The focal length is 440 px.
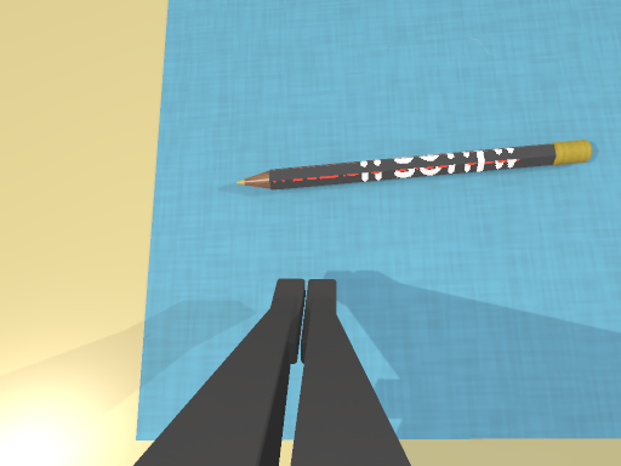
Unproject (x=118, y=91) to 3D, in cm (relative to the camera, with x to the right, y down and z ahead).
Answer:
(-8.8, -6.5, 20.2)

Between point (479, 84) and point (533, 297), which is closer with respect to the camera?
point (533, 297)

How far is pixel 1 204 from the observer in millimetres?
193

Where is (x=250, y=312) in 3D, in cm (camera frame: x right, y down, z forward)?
(-2.3, 3.1, 17.3)

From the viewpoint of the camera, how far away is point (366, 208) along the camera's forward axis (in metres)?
0.180

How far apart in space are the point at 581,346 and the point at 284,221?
0.120 m

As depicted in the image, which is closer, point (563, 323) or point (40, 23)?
point (563, 323)

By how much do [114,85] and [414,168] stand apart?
0.141 m

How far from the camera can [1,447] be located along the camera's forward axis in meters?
0.167

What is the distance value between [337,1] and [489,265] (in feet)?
0.449

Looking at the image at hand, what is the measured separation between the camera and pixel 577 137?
180 millimetres

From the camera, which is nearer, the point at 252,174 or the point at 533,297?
the point at 533,297

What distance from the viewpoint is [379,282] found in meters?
0.172

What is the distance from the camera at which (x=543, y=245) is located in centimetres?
17.1

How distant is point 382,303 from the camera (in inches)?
6.68

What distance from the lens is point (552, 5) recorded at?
0.196 metres

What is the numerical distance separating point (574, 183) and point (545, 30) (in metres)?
0.071

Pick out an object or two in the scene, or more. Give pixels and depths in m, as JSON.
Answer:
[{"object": "pencil", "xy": [423, 165], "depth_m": 0.173}]
